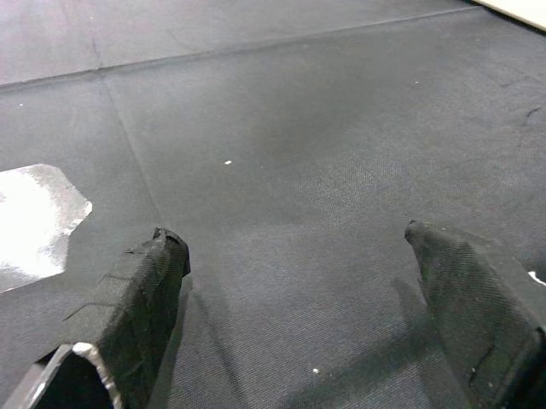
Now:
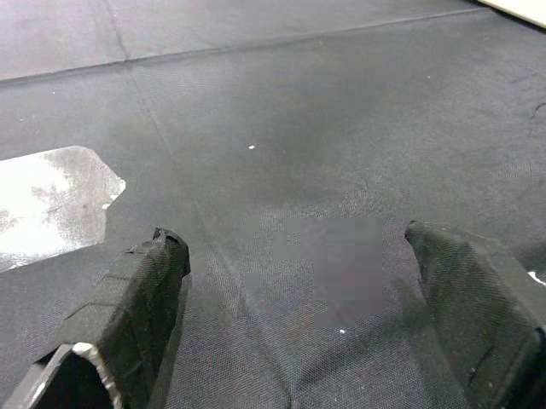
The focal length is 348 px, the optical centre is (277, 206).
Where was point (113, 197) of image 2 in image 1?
[77, 221]
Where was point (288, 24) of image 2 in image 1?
[272, 26]
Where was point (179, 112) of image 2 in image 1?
[153, 125]
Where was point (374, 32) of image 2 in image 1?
[362, 34]
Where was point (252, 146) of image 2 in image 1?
[228, 162]
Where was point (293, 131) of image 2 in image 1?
[273, 144]
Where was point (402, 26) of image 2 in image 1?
[390, 27]
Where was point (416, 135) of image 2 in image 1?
[402, 146]
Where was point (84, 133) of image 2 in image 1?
[50, 149]
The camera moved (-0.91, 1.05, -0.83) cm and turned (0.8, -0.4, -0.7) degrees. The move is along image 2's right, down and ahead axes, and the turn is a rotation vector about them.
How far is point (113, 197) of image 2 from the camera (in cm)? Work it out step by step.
In image 1: (77, 221)
Lens distortion: small
Corrected for the turn = (77, 221) rotated by (-0.8, 0.4, 0.7) degrees = (80, 223)
Disparity in x = 80 - 113 = -33 px
Pixels from centre = 80 - 277 = -197 px
Depth = (focal length · move right - pixels from centre · move ahead) / disparity = (348 · (-0.91) - (-197) · (-0.83)) / (-33) = (-316.68 - 163.51) / (-33) = -480.19 / (-33) = 14.6 cm
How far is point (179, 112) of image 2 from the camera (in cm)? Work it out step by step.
In image 1: (153, 125)
Lens distortion: small
Corrected for the turn = (153, 125) rotated by (-0.8, 0.4, 0.7) degrees = (157, 129)
Disparity in x = 157 - 179 = -22 px
Pixels from centre = 157 - 277 = -120 px
Depth = (focal length · move right - pixels from centre · move ahead) / disparity = (348 · (-0.91) - (-120) · (-0.83)) / (-22) = (-316.68 - 99.6) / (-22) = -416.28 / (-22) = 18.9 cm
